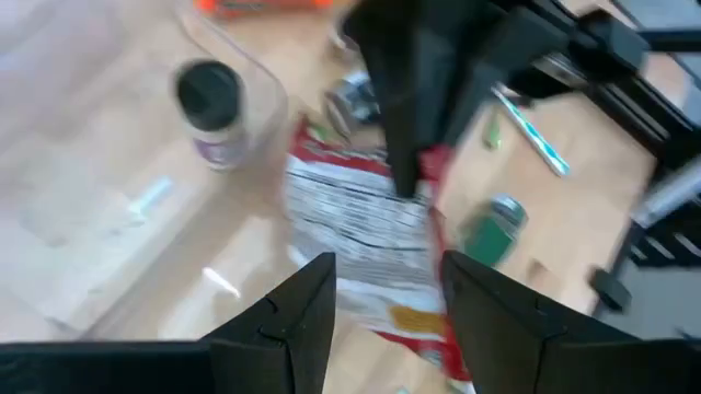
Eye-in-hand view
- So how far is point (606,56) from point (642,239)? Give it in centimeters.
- about 43.3 centimeters
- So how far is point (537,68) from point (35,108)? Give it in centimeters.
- about 39.6 centimeters
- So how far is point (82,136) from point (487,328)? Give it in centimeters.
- about 37.2 centimeters
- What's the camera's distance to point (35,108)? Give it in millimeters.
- about 310 millimeters
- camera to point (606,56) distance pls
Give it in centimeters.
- about 14.7 centimeters
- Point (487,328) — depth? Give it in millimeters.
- about 77 millimeters
